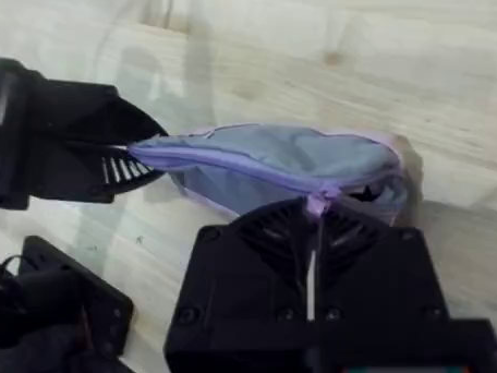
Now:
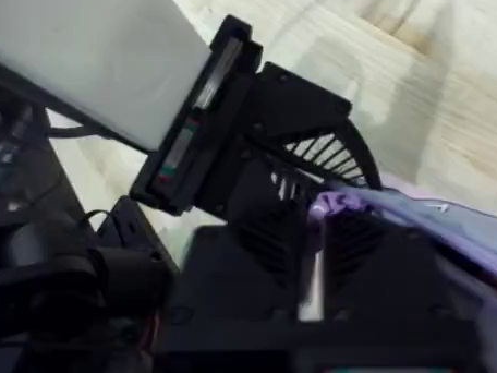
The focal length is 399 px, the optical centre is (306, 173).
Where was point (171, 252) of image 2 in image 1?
[80, 261]
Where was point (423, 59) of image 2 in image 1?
[189, 37]
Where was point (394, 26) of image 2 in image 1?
[164, 21]
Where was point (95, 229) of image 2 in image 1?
[14, 273]
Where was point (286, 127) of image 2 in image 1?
[69, 118]
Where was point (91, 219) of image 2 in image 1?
[8, 266]
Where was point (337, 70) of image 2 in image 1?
[141, 69]
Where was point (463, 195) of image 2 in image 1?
[242, 119]
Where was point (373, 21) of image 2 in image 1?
[151, 23]
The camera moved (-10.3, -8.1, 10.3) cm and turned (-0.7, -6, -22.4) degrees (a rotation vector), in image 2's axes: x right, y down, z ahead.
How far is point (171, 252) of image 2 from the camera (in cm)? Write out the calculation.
Same point in image 1: (80, 261)
Lens distortion: small
Without the rotation = (80, 261) rotated by (0.7, 6, 22.4) degrees = (117, 172)
Shift in y = 172 - 252 = -80 px
Pixels from centre = 172 - 173 = -1 px
Depth = (focal length * move down - pixels from centre * move ahead) / shift = (399 * (-8.1) - (-1) * 10.3) / (-80) = (-3231.9 - (-10.3)) / (-80) = -3221.6 / (-80) = 40.3 cm
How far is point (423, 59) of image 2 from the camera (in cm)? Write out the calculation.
Same point in image 1: (189, 37)
Lens distortion: small
Without the rotation = (189, 37) rotated by (0.7, 6, 22.4) degrees = (292, 8)
Shift in x = 292 - 423 = -131 px
Pixels from centre = 292 - 306 = -14 px
Depth = (focal length * move right - pixels from centre * move ahead) / shift = (399 * (-10.3) - (-14) * 10.3) / (-131) = (-4109.7 - (-144.2)) / (-131) = -3965.5 / (-131) = 30.3 cm
